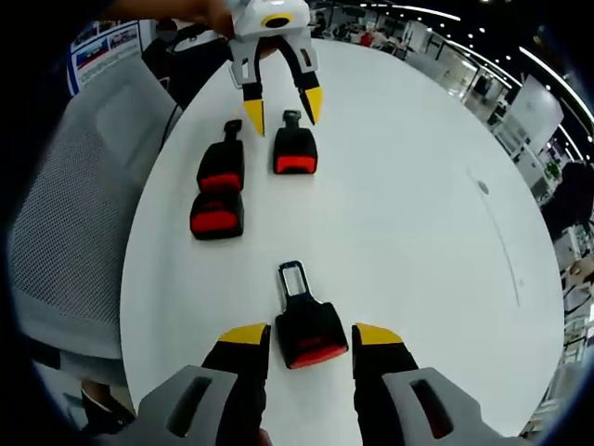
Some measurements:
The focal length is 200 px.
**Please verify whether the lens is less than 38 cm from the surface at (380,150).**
Yes

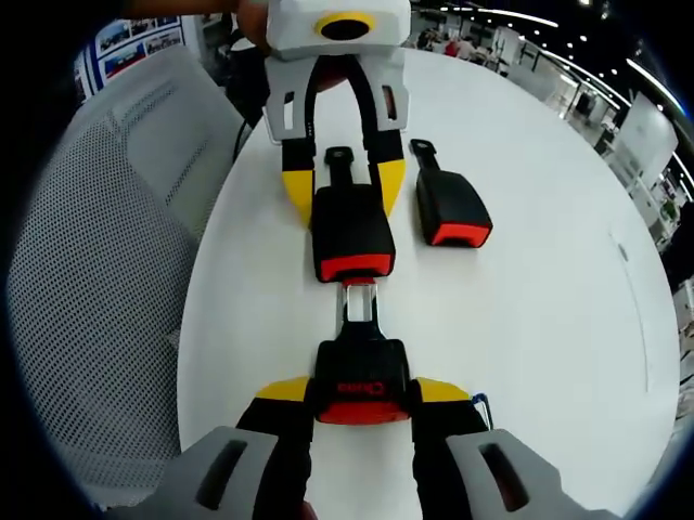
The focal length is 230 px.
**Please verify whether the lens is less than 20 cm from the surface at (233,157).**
No

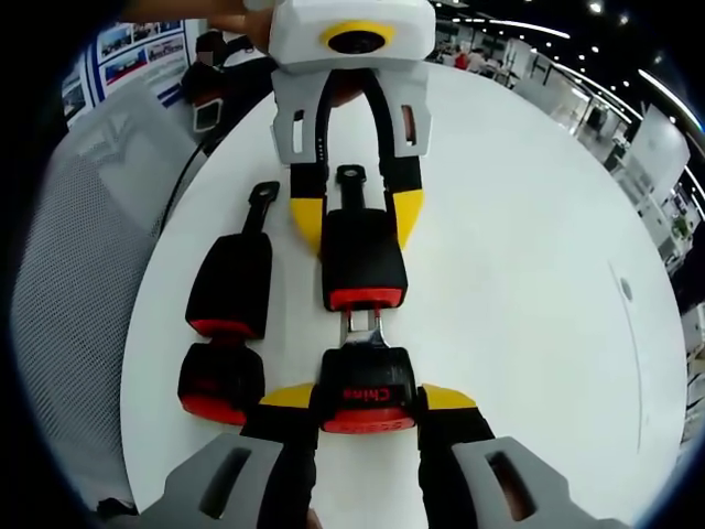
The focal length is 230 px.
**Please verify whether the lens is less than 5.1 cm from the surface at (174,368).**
No

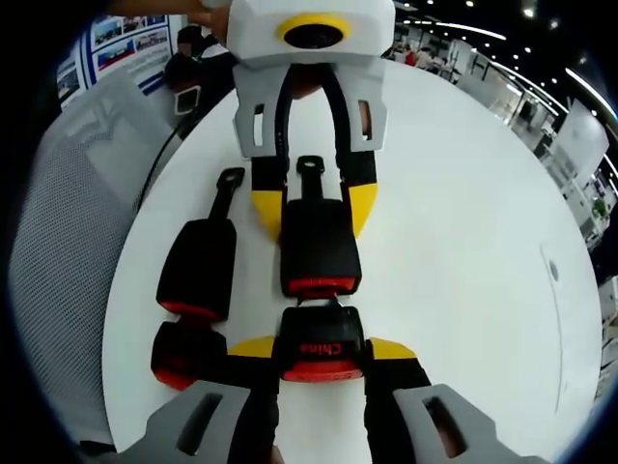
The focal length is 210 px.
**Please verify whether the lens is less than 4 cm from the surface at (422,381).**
No

